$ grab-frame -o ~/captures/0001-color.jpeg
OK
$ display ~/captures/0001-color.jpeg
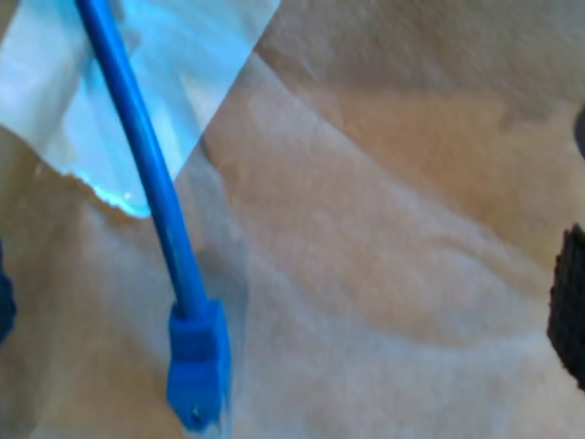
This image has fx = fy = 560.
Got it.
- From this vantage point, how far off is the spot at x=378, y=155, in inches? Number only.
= 5
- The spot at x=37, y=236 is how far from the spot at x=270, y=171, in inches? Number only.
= 2
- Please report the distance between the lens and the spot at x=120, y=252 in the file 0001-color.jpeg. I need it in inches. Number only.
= 5
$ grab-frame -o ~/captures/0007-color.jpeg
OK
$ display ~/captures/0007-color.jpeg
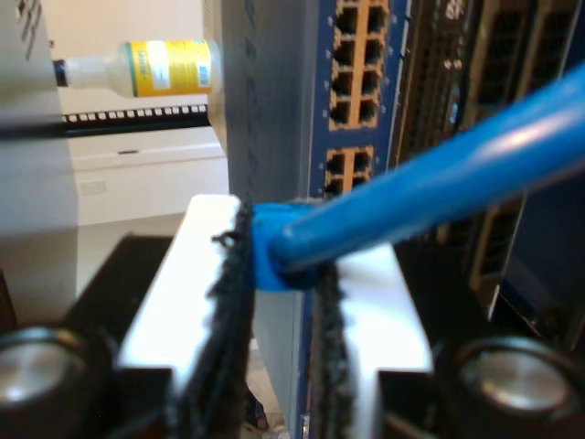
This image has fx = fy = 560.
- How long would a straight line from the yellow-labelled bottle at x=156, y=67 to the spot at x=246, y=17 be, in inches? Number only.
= 14
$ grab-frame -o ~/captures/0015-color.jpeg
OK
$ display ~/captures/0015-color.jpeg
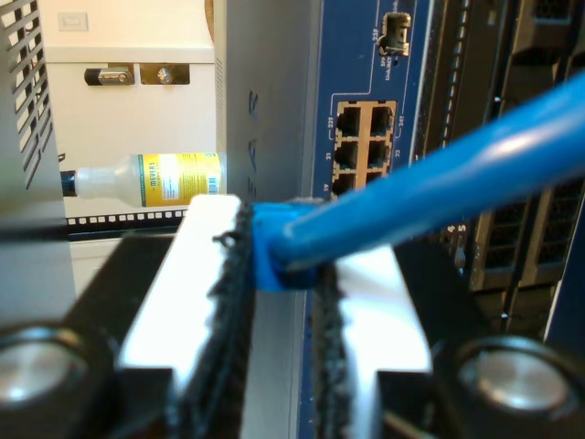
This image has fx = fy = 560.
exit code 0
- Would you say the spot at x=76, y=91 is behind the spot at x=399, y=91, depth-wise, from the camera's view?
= yes
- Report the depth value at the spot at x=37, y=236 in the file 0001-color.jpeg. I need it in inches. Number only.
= 5
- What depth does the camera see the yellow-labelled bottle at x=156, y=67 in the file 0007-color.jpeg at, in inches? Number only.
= 26
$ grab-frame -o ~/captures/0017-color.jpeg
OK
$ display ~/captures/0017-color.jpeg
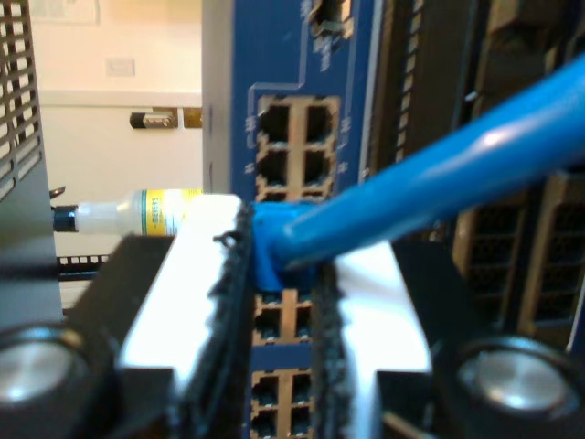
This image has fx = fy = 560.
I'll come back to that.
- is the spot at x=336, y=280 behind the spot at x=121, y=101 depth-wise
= no
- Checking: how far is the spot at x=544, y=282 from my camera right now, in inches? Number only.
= 8
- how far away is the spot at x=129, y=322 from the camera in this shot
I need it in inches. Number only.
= 3
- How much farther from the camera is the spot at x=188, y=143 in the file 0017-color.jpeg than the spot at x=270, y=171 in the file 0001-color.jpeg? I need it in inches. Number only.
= 92
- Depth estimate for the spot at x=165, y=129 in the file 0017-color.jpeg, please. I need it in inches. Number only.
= 96
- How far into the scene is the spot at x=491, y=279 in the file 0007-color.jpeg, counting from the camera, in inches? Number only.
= 13
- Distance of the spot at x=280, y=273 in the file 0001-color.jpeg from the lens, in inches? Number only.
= 6
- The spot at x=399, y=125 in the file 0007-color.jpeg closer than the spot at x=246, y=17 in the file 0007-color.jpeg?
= yes
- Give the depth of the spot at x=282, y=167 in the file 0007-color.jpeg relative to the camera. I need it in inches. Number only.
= 13
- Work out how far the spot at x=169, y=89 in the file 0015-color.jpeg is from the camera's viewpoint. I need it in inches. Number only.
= 98
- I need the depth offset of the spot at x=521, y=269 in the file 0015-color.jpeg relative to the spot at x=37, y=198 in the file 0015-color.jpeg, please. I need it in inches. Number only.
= -7
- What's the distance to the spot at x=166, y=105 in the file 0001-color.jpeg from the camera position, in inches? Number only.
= 5
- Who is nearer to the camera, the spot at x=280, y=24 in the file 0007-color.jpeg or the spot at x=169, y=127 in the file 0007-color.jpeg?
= spot at x=280, y=24 in the file 0007-color.jpeg
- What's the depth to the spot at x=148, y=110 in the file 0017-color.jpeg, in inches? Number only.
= 95
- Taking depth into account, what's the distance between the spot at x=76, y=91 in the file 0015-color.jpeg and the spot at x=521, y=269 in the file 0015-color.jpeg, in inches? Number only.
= 94
